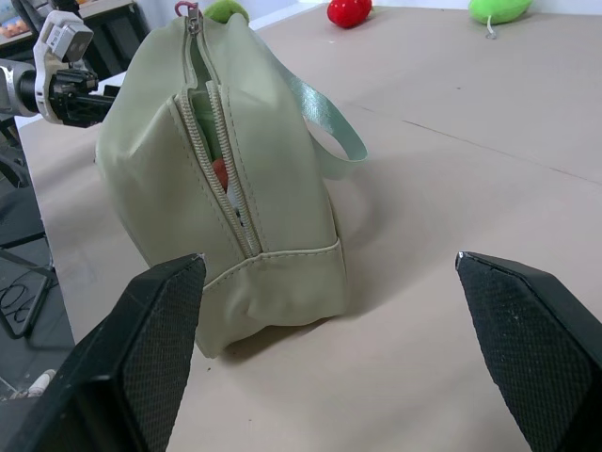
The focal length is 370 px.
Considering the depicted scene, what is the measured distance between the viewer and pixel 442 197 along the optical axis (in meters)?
0.283

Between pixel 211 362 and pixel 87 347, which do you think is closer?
pixel 87 347

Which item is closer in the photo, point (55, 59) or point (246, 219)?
point (246, 219)

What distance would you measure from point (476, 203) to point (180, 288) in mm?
246

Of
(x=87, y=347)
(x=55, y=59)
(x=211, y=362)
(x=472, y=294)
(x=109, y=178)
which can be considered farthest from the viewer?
(x=55, y=59)

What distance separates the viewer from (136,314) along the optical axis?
66mm

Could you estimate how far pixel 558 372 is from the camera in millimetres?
63

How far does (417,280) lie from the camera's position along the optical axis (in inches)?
8.95

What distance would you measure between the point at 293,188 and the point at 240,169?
0.086ft

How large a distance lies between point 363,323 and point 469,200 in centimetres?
13.1

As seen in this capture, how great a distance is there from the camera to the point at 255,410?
0.191 m

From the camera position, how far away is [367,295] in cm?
22.8

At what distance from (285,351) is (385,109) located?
0.309m

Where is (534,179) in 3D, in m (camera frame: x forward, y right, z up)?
(0.277, 0.177, 0.036)

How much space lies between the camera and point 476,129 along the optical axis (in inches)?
13.69

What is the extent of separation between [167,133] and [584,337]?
0.494 feet

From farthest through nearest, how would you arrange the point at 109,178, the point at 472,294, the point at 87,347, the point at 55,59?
the point at 55,59 > the point at 109,178 > the point at 472,294 > the point at 87,347

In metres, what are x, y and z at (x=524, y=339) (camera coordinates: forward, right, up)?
(0.072, 0.044, -0.022)

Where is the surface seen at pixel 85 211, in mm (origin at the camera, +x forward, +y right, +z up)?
(407, -234, 18)

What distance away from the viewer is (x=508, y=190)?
10.78 inches

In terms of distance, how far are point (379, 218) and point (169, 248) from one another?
160mm

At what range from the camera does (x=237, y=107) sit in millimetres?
159

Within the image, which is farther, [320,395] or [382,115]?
[382,115]
